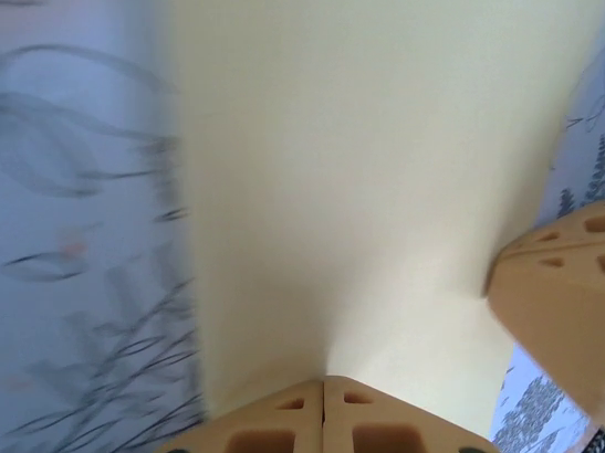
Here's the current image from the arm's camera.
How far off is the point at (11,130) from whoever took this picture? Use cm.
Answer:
That's 5 cm.
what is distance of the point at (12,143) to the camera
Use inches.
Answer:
It's roughly 2 in from the lens.
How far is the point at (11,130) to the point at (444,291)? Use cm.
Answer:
About 9 cm, straight-line.
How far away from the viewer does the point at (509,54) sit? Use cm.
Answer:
Around 9 cm.
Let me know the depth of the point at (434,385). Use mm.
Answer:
Roughly 119 mm.
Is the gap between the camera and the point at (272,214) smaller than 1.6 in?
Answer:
no
